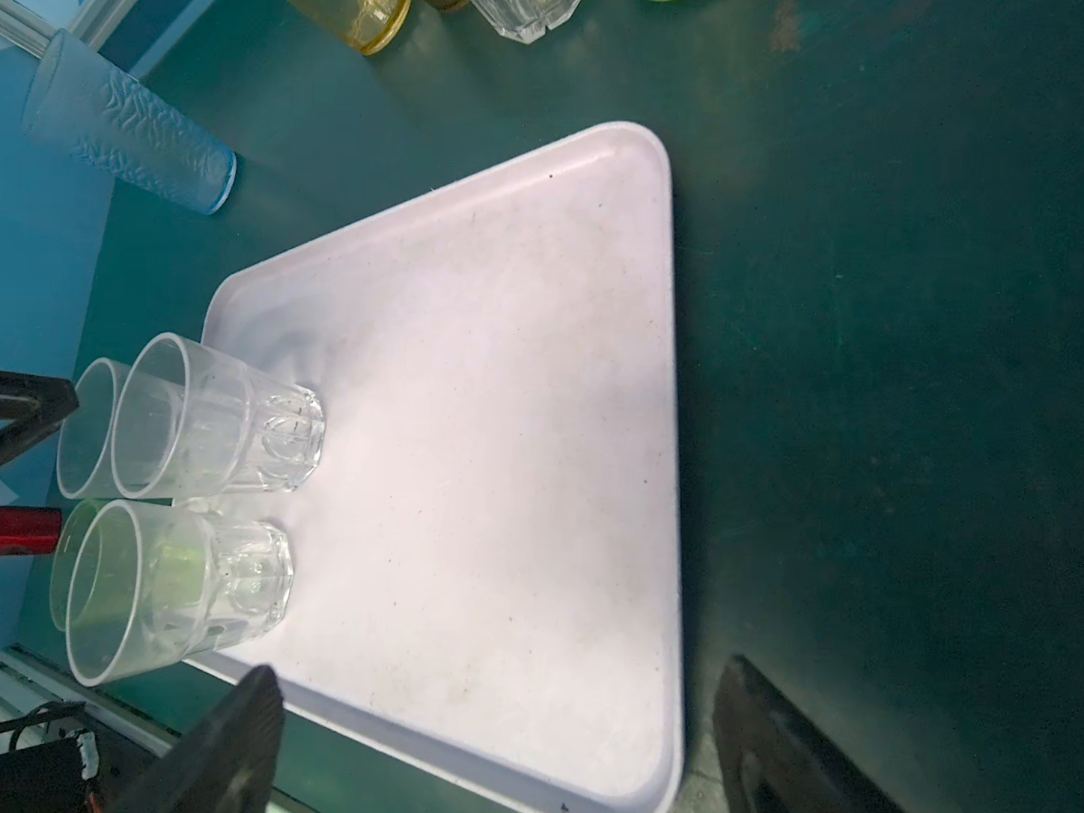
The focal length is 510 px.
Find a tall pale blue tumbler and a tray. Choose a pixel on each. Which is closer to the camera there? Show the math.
Tall pale blue tumbler: at (90, 111), depth ≈ 38.7 cm
Tray: at (474, 641), depth ≈ 22.9 cm
Compare the depths: 22.9 < 38.7
Answer: tray
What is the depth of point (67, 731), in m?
0.424
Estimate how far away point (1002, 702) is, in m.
0.137
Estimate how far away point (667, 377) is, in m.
0.203
